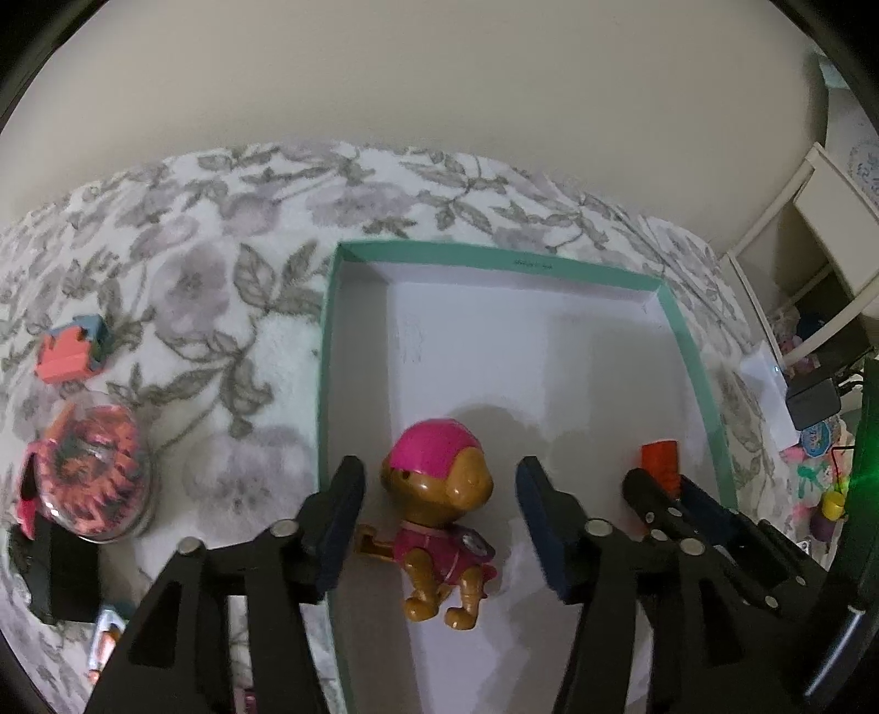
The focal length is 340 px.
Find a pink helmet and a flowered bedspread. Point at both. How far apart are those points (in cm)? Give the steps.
Pink helmet: at (428, 447), depth ≈ 11.6 cm
Flowered bedspread: at (202, 256), depth ≈ 17.6 cm
Offset in the image plane ≈ 18.7 cm
Depth offset = 17.6 - 11.6 = 6.0 cm
Distance = √(offset in the image plane² + depth offset²) = √(18.7² + 6.0²) = 19.6 cm
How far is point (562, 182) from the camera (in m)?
0.296
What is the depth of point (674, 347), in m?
0.202
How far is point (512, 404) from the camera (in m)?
0.170
